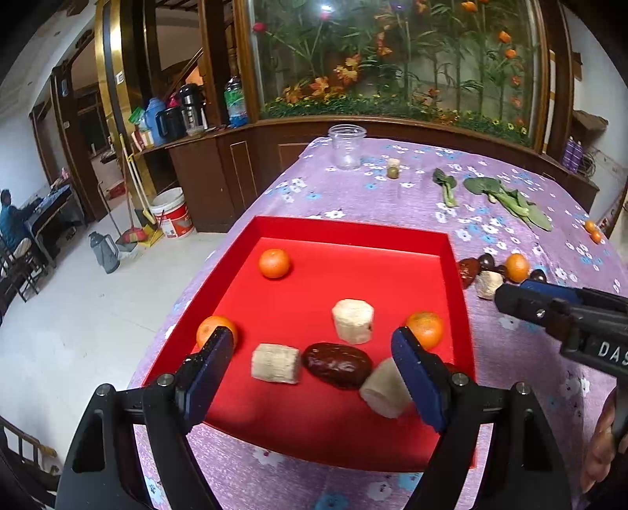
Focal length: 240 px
[request] Quick check: how far is the spot at pixel 279,149 from the red tray at 353,231?
[reply] 127.9 centimetres.
[request] depth of the red tray at 353,231
[reply] 27.3 centimetres.
[request] How much farther than the spot at pixel 420,163 is the spot at pixel 279,149 from the camera?
[reply] 84.3 centimetres.
[request] Range to the spot at pixel 307,326?
[reply] 20.8 centimetres.
